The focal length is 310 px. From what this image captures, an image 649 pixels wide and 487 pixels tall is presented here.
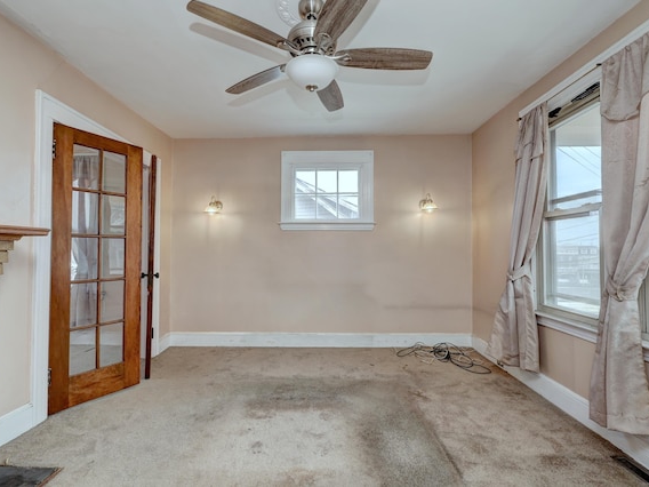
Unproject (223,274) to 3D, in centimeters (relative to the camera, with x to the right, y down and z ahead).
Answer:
(-128, 39, 391)

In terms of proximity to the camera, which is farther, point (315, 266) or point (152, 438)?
point (315, 266)

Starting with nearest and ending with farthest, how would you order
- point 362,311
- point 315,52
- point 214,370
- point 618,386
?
point 315,52
point 618,386
point 214,370
point 362,311

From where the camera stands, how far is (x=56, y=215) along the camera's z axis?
2.20m

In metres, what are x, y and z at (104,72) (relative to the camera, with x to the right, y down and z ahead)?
(-1.77, -1.37, 2.46)

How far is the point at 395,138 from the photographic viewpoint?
3.92m

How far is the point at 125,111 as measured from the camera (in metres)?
3.01

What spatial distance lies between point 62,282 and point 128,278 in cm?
47

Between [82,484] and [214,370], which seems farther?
[214,370]

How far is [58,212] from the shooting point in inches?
86.7

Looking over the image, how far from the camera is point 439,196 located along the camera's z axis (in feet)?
12.8

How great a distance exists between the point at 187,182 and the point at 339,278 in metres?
2.27

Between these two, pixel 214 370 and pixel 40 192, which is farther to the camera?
pixel 214 370

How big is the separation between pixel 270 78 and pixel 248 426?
88.2 inches

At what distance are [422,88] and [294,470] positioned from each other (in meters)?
3.00

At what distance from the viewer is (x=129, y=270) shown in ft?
8.67

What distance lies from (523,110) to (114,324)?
4.01m

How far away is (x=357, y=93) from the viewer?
2.84 meters

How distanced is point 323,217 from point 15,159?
2.80 meters

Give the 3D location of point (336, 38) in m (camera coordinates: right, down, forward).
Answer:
(0.05, -0.96, 1.47)

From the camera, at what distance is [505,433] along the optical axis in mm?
2106

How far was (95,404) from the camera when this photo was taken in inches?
93.2

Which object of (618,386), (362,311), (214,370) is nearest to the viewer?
(618,386)
